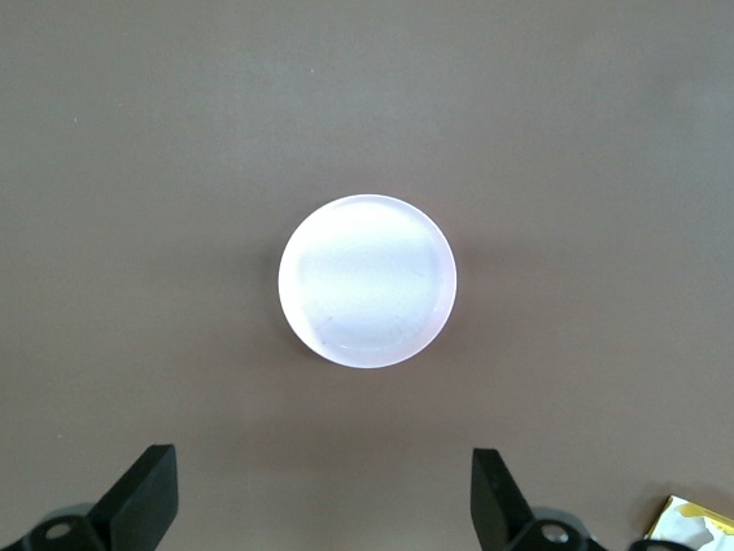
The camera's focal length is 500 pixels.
1. I need to know if the surface at x=74, y=151 is closer than 300 mm to the camera. Answer yes or no.
no
2. Report the depth value at the surface at x=223, y=415.
The camera is 567 mm from the surface at x=223, y=415.
3. What's the as-the-crow-flies distance from the surface at x=132, y=231 to the surface at x=223, y=415?
Roughly 226 mm in a straight line.
4. What is the distance between the surface at x=149, y=99 and the surface at x=617, y=398, measured point to point?
About 604 mm apart.
5. please estimate depth for the surface at x=132, y=231
The depth is 521 mm.
6. Is the surface at x=379, y=386 in excess of 1000 mm from the lens? Answer yes or no.
no
